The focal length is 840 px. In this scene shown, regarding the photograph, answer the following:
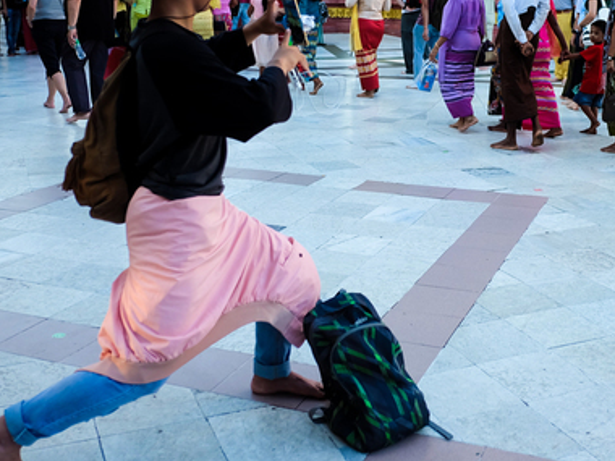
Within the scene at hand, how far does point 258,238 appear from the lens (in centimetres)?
237

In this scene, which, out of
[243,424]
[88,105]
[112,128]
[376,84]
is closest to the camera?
[112,128]

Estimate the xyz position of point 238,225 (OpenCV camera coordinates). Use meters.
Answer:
(-0.19, -0.01, 2.32)

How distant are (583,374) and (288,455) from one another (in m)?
1.11

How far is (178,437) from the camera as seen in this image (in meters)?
2.66

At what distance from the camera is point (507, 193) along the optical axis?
17.7 feet

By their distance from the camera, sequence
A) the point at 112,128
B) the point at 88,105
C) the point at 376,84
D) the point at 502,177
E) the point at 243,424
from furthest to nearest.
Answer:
the point at 376,84 → the point at 88,105 → the point at 502,177 → the point at 243,424 → the point at 112,128

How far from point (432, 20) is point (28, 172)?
5.89 metres

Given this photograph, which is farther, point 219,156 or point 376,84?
point 376,84

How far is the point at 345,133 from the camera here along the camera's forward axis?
7.65 meters

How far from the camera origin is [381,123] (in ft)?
26.6

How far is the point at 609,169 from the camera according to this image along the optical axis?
20.0ft

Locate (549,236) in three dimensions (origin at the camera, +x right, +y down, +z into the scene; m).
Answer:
(1.32, 0.04, 4.49)

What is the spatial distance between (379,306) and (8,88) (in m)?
8.82

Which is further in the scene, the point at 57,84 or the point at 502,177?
the point at 57,84

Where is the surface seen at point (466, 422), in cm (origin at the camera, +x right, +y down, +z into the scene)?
(51, 61, 267)

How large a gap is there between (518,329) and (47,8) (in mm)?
6372

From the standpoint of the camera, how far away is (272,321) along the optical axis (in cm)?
247

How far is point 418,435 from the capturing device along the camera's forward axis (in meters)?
2.61

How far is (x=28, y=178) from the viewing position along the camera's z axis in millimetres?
6107

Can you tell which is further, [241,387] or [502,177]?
[502,177]

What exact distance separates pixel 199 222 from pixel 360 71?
26.1 ft

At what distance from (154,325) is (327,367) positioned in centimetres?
59
